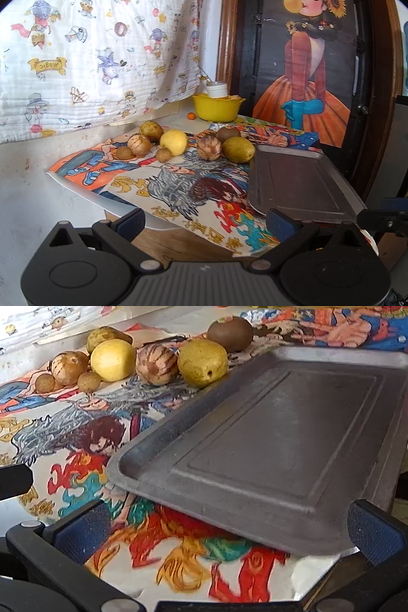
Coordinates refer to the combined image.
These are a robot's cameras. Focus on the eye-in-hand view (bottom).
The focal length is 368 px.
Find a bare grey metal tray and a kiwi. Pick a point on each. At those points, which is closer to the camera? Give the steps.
Bare grey metal tray: at (274, 439), depth ≈ 30.0 cm
Kiwi: at (230, 333), depth ≈ 48.9 cm
Comparison: 30.0 < 48.9
Closer: bare grey metal tray
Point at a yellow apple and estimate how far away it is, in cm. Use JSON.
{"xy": [112, 360], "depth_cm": 44.4}
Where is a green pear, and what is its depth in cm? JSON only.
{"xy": [201, 362], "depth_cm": 38.7}
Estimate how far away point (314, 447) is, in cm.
28.2
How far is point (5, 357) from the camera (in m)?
0.50
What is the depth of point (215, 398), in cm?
37.2
